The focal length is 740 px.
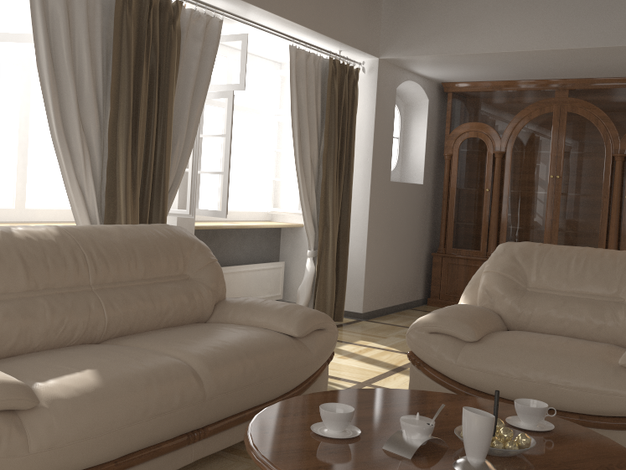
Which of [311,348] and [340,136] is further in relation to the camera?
[340,136]

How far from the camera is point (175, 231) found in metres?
3.64

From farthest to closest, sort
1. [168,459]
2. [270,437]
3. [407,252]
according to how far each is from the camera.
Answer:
[407,252] > [168,459] > [270,437]

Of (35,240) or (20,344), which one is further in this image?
(35,240)

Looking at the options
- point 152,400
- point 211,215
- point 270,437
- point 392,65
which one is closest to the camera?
point 270,437

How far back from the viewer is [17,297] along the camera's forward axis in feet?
8.76

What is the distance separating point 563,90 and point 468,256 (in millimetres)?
1827

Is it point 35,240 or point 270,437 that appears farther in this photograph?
point 35,240

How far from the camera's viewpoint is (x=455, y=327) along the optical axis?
11.7ft

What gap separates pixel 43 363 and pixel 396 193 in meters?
4.96

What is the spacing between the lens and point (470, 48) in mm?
6083

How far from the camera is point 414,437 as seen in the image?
2.12 m

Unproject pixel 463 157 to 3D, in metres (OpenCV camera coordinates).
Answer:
(1.53, -0.79, 7.62)

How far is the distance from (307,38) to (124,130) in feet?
7.53

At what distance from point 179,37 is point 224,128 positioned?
1941 mm

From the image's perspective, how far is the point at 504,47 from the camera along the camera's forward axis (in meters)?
5.94

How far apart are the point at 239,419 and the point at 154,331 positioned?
564mm

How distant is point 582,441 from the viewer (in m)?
2.35

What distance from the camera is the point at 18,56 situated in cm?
446

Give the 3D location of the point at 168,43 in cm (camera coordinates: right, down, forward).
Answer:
(-84, -113, 429)

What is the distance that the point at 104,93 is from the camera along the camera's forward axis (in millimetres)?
3995

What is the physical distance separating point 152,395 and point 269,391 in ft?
2.33

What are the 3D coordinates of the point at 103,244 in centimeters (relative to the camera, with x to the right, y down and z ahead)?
(-90, 4, 314)
